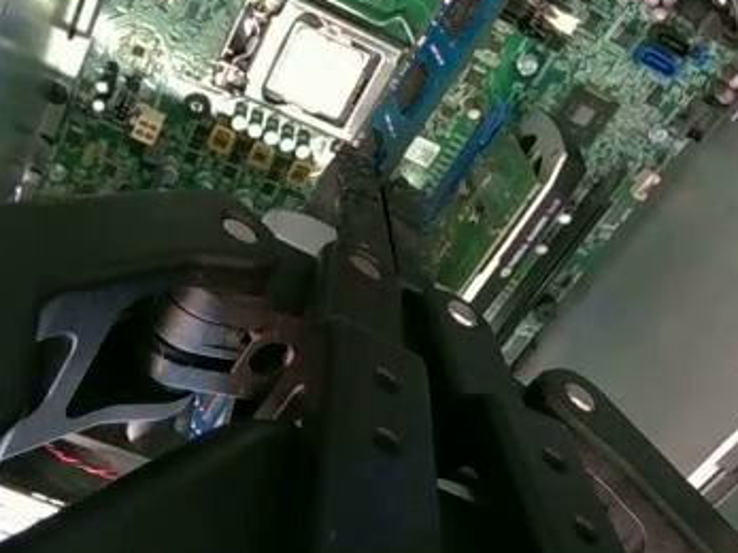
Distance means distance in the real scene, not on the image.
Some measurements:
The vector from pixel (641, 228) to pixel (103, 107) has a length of 0.24m.
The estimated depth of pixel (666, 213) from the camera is 0.37m.
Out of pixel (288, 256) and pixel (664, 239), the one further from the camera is pixel (664, 239).
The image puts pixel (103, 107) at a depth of 0.34m.
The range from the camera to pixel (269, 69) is 0.33m.
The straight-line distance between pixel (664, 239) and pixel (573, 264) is 0.05m.
